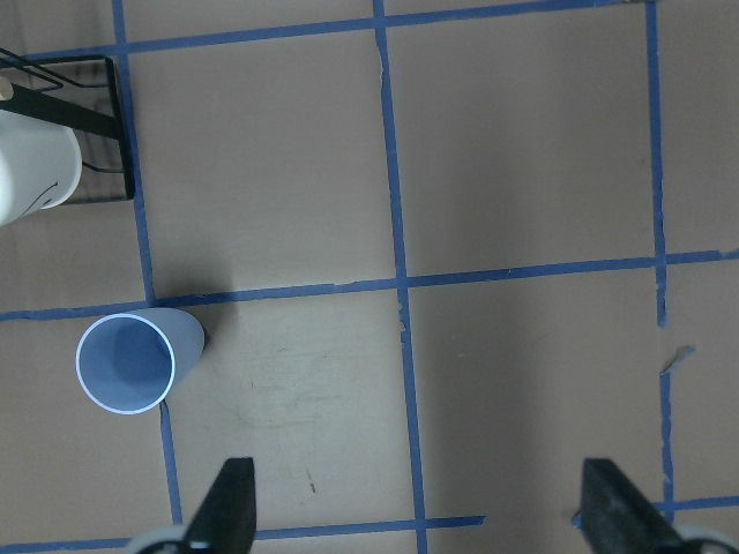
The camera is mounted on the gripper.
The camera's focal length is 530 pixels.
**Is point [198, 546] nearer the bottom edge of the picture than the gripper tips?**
Yes.

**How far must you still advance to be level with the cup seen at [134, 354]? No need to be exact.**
329 mm.

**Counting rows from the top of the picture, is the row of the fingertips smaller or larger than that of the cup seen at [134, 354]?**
Larger.

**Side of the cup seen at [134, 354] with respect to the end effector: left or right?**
Left.

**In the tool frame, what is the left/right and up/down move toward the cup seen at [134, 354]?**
Left by 232 mm, then down by 47 mm.

